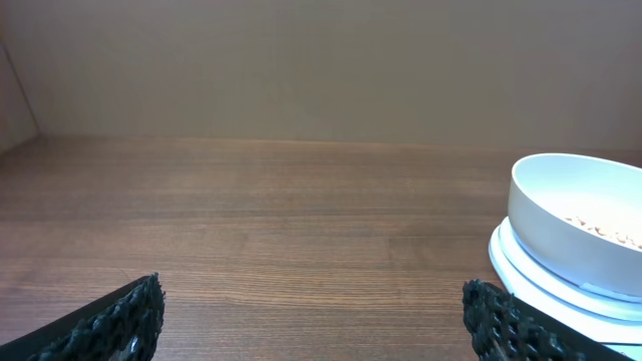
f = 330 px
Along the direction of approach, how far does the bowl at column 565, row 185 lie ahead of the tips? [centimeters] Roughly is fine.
24 centimeters
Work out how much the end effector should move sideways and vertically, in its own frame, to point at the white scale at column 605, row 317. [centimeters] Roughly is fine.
right 23 centimeters and down 14 centimeters
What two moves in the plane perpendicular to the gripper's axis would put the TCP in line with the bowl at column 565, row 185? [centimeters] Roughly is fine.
right 26 centimeters and down 9 centimeters
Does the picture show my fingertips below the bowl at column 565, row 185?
yes
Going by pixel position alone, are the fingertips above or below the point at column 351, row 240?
below
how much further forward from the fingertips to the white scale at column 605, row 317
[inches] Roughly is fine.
5 inches
